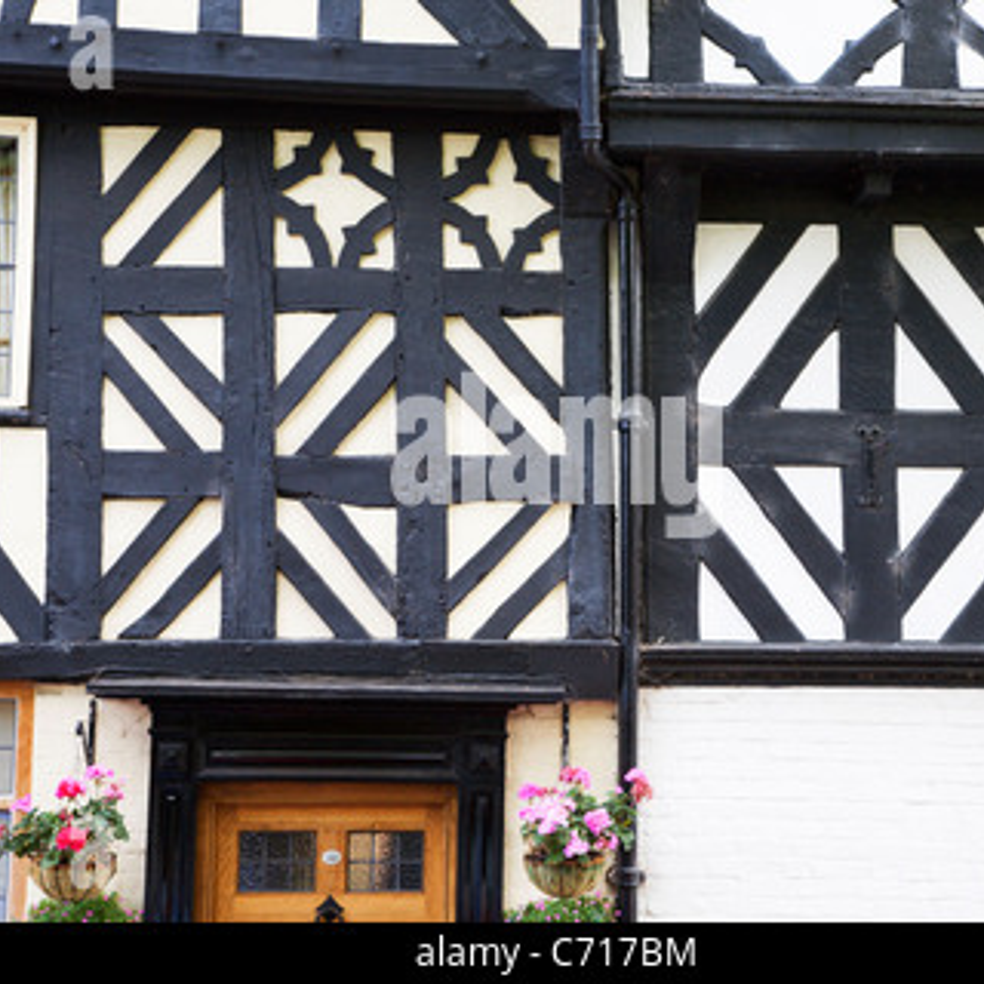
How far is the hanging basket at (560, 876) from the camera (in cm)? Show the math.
Opposite edges: (524, 868), (608, 867)
Real span ≈ 40.3 cm
Span in the image = sqrt((608 - 524)^2 + (868 - 867)^2) = 84 px
Focal length ≈ 1520 px
Depth = focal length * real span / span in the image = 1520 * 40.3 / 84 = 729.2 cm
